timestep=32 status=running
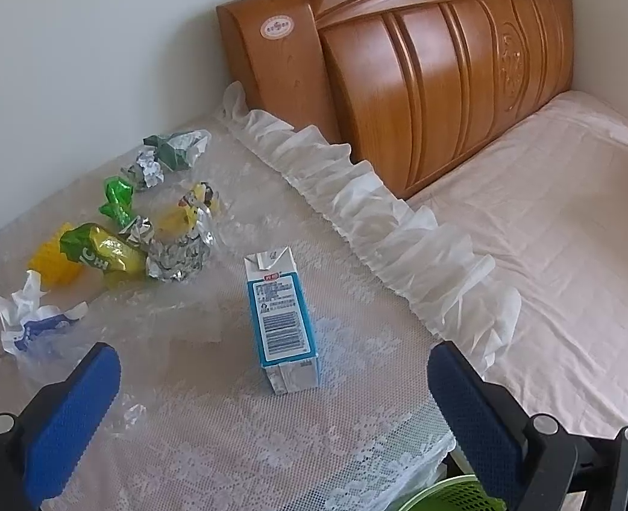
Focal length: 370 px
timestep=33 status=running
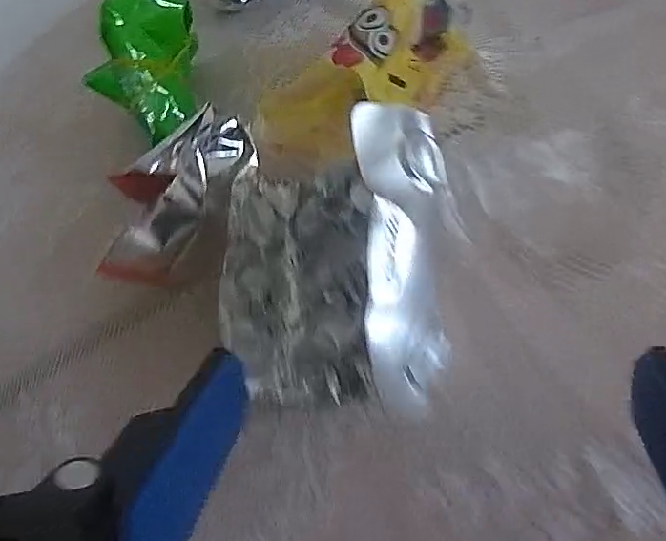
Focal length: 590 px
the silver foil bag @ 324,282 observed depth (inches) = 6.9
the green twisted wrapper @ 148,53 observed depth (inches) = 8.7
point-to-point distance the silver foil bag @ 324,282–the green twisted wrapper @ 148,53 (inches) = 4.9
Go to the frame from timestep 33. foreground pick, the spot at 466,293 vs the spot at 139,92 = spot at 466,293
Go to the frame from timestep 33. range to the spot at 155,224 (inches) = 6.9
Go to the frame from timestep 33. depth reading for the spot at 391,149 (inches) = 5.3
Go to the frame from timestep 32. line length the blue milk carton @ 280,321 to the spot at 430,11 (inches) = 28.5
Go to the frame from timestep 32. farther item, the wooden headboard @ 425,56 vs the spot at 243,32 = wooden headboard @ 425,56
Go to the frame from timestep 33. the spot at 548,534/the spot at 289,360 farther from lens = spot at 289,360
